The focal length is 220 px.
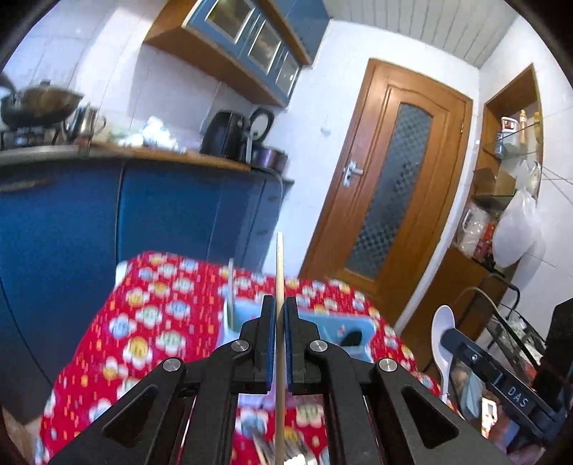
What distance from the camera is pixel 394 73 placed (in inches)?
42.64

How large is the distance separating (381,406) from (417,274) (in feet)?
5.281

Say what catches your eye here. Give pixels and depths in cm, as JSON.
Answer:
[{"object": "wooden door", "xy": [390, 200], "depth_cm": 133.3}, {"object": "wooden chopstick", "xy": [279, 265], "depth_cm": 13.8}]

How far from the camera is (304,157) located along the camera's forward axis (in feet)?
4.880

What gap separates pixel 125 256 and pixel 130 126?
2.237ft

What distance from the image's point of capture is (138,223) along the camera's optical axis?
544 millimetres

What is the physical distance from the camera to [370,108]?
3.999 feet

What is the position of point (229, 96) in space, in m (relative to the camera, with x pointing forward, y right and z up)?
(1.233, -0.355, 1.018)

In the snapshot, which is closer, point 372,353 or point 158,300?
point 158,300

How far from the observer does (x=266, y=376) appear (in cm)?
6.7

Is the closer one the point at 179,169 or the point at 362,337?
the point at 362,337

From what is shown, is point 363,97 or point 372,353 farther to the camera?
point 363,97

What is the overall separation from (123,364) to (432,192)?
5.472 feet

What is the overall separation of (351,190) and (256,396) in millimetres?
1401

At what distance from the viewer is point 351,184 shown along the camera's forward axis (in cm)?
138.9

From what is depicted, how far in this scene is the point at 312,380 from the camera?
0.066 metres

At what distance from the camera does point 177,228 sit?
2.357ft

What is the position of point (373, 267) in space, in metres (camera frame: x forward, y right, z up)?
(1.469, 0.649, -0.159)
